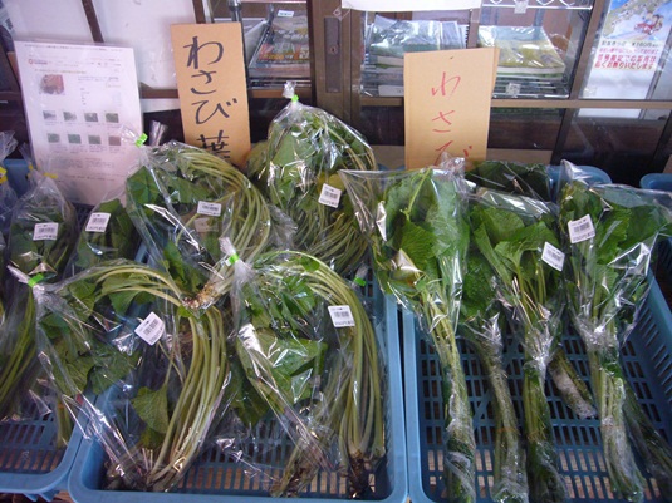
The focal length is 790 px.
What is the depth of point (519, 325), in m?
1.195
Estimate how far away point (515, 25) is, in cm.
131.2
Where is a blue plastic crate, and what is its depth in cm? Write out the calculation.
Position in the image: (236, 477)
Opposite edges: (73, 499), (402, 414)
Span in pixels = √((402 - 73)² + (499 - 414)²) = 340 px
Real span ≈ 47.3 cm
Depth = focal length · real span / span in pixels = 790 · 47.3 / 340 = 109.9 cm
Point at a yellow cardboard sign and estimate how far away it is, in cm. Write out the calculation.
Position in the image: (212, 88)
Opposite edges: (201, 24), (226, 158)
Span in pixels = √((226 - 201)² + (158 - 24)²) = 136 px
Real span ≈ 22.6 cm
Depth = focal length · real span / span in pixels = 790 · 22.6 / 136 = 131.3 cm
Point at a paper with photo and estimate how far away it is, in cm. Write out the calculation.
Position in the image: (81, 114)
Opposite edges: (63, 44), (101, 200)
Span in pixels = √((101 - 63)² + (200 - 44)²) = 161 px
Real span ≈ 27.1 cm
Depth = focal length · real span / span in pixels = 790 · 27.1 / 161 = 133.0 cm
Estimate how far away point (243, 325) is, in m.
1.107
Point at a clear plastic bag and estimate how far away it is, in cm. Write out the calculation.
Position in the image: (304, 376)
Opposite edges: (284, 254), (354, 497)
Span in pixels = √((354 - 284)² + (497 - 254)²) = 253 px
Real span ≈ 35.9 cm
Depth = focal length · real span / span in pixels = 790 · 35.9 / 253 = 112.1 cm
